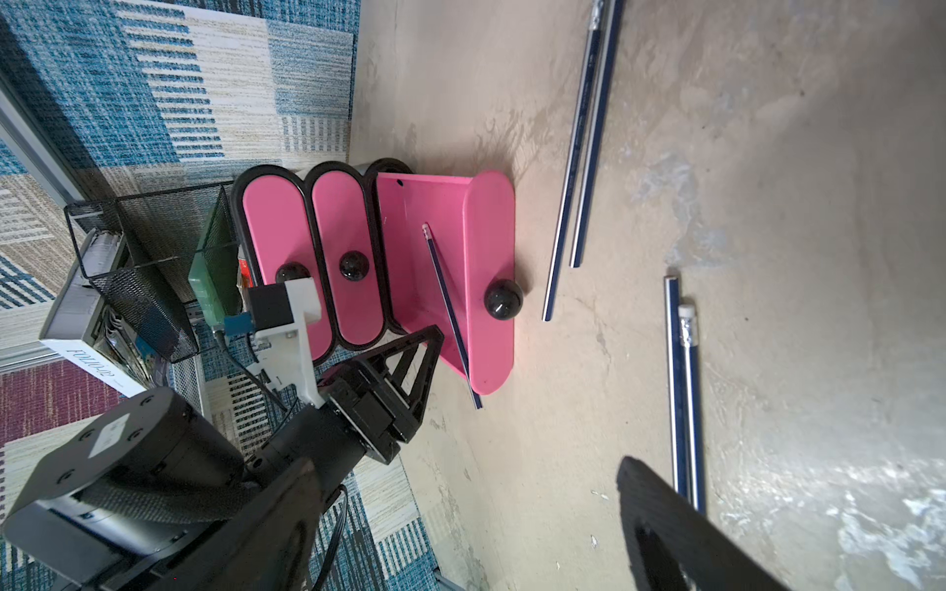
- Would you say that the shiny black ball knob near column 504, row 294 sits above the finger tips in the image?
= yes
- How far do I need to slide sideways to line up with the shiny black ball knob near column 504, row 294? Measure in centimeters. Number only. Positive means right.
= 2.6
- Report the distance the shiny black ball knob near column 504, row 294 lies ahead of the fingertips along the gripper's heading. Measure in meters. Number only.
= 0.165
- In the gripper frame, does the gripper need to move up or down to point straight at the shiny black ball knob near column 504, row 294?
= down
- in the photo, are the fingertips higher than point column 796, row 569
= yes
